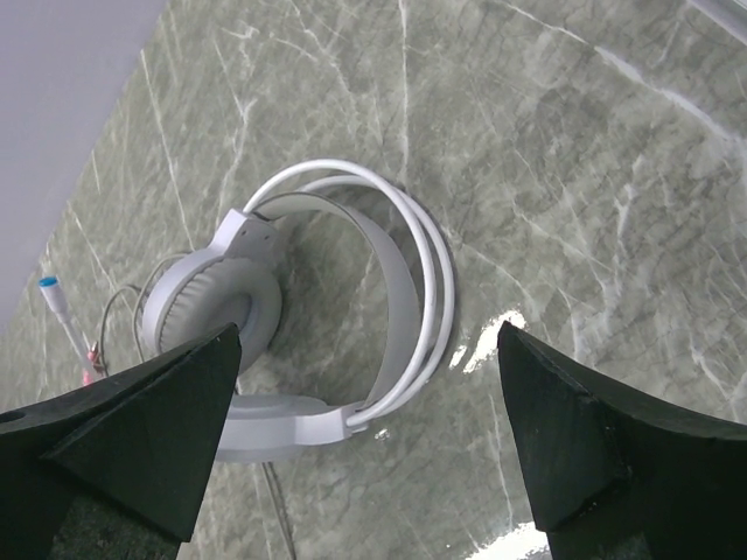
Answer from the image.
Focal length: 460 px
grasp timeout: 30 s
1. what's the forward distance to the white headset at column 403, row 280 from the fingertips along the tool axis
In cm, please.
11.1
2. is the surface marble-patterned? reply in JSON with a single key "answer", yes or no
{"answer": "yes"}
3. How far do I need to slide sideways to line up with the white headset at column 403, row 280 (cm)?
right 1.8
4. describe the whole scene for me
A pale over-ear headset lies on a grey-green marbled surface, with its cable trailing off to the side. Two dark gripper fingers come in from the bottom of the view. A plain pale area fills the upper left corner.
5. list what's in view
A headset with a cable, a marbled surface, a blue-tipped white stick-like item and two dark gripper fingers.
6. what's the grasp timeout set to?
The grasp timeout is 30 s.
